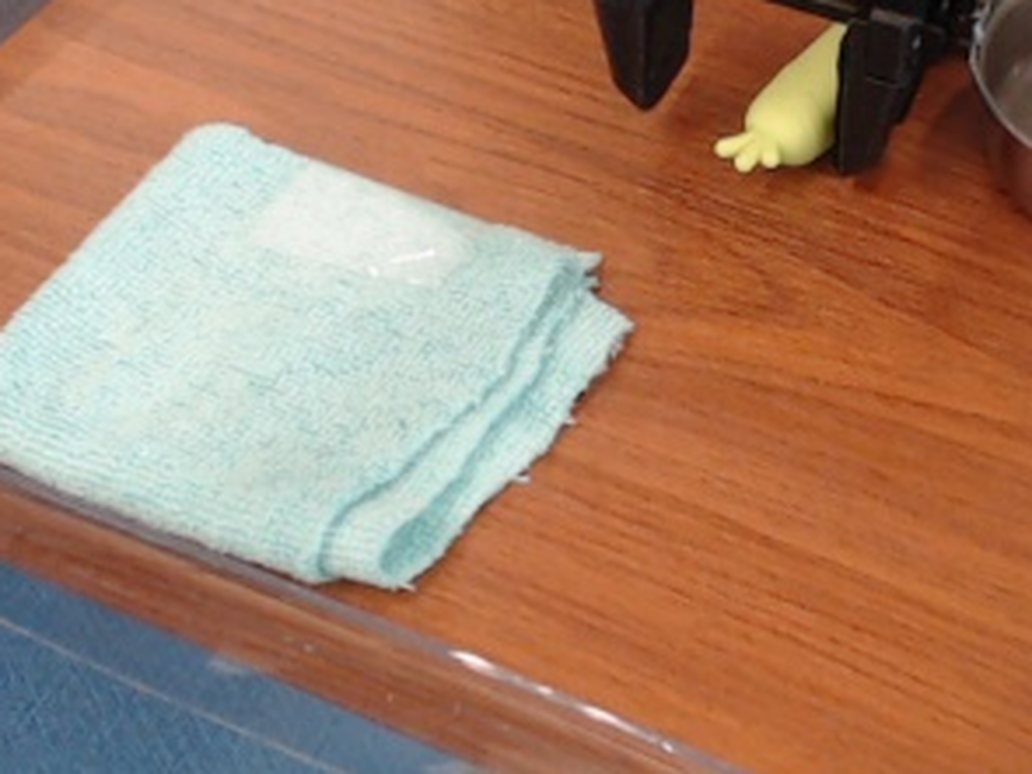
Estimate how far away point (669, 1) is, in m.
0.508
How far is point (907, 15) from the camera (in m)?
0.465
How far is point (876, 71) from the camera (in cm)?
47.6
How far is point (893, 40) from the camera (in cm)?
46.8
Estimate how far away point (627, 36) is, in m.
0.498
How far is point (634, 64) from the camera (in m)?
0.504
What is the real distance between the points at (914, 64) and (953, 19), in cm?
1.3
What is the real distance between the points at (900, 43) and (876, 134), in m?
0.028
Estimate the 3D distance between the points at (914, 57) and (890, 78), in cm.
0.8
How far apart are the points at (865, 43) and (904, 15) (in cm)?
1.2
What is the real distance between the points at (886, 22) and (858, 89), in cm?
2.1
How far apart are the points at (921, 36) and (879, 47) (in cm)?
1.0
